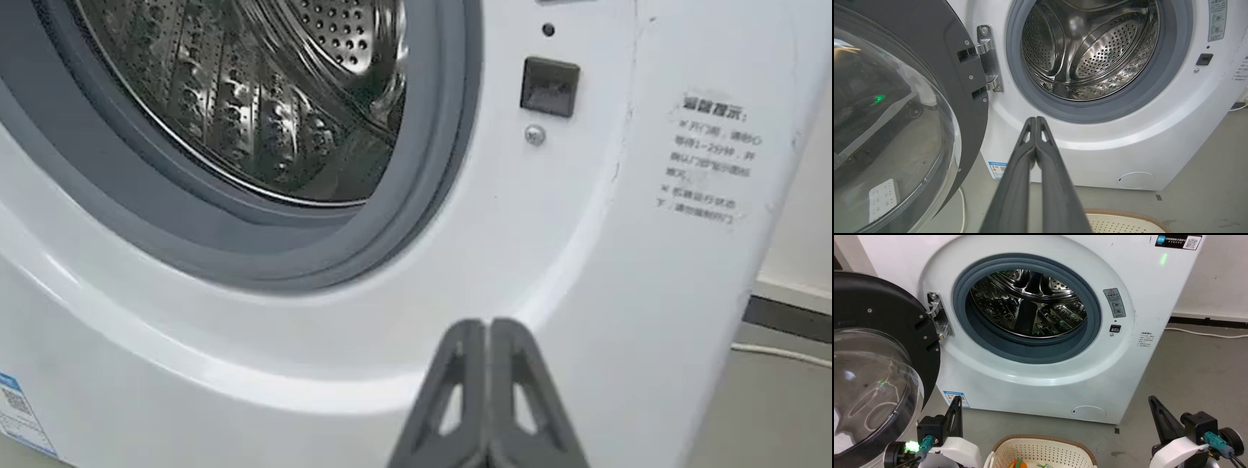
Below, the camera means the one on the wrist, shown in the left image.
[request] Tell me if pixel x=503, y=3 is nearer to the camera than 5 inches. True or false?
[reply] False
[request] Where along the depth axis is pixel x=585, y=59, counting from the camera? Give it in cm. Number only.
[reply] 27.8
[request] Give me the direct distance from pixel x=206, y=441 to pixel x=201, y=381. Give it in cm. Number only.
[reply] 6.8
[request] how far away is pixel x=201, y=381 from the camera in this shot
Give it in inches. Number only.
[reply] 19.4
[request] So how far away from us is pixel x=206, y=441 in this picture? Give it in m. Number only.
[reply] 0.532
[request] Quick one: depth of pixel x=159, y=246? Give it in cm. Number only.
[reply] 46.5
